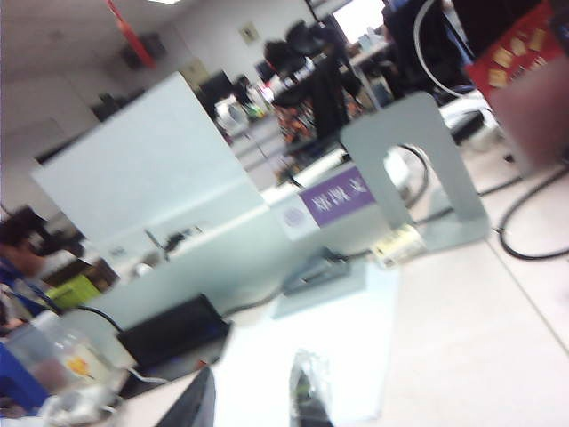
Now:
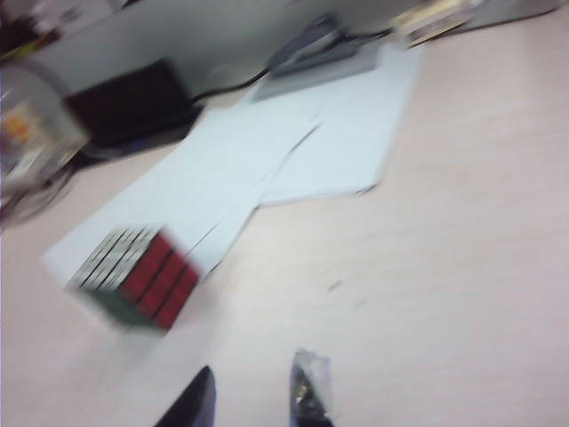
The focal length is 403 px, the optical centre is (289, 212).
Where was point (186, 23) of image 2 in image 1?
[215, 263]
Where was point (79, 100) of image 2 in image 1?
[131, 333]
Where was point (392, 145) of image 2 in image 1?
[389, 370]
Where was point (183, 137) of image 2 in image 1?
[218, 360]
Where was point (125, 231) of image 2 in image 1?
out of view
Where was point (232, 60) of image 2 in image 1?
[252, 282]
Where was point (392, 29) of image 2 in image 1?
[372, 251]
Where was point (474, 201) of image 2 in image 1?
out of view
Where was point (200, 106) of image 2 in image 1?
[230, 321]
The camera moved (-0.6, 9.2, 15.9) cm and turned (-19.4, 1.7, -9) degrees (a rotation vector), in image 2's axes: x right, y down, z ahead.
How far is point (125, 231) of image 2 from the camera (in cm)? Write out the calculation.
Match in image 1: out of view, so can't triangulate
Depth by eye ≈ 32.0 cm
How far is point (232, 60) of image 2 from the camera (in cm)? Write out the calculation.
Match in image 1: (252, 282)
Lens distortion: small
Without the rotation = (252, 282) rotated by (19.4, -1.7, 9) degrees = (240, 137)
Parallax in y = 137 − 60 = 77 px
Pixels from centre = 137 − 212 = -75 px
Depth = (focal length × move down − pixels from centre × move ahead) / parallax = (403 × 9.2 − (-75) × 15.9) / 77 = (3707.6 − (-1192.5)) / 77 = 4900.1 / 77 = 63.6 cm
